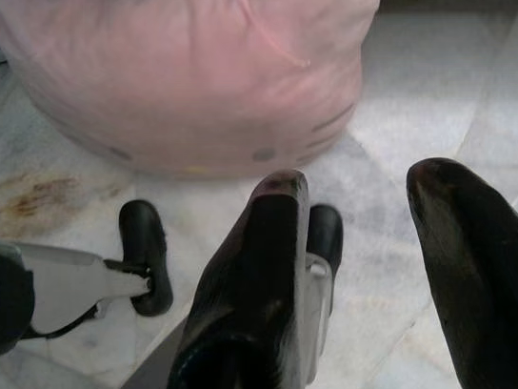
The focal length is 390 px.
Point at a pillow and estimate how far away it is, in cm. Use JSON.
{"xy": [191, 70], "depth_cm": 37.5}
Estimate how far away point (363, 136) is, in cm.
64.0
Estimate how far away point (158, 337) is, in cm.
64.7
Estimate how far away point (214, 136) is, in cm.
44.4
